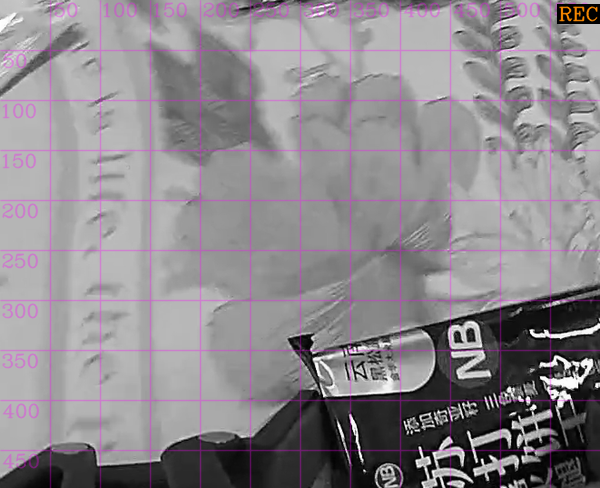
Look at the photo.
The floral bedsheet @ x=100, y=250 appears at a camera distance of 23.0 centimeters.
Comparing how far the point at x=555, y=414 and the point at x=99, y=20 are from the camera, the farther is the point at x=99, y=20.
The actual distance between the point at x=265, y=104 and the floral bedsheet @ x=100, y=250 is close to 8.8 centimeters.
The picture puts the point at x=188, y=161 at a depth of 25.1 centimeters.
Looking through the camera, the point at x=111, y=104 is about 25.9 centimeters away.
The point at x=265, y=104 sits 26.8 centimeters from the camera.
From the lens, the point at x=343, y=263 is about 23.9 centimeters away.
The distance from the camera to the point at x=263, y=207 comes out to 24.5 centimeters.
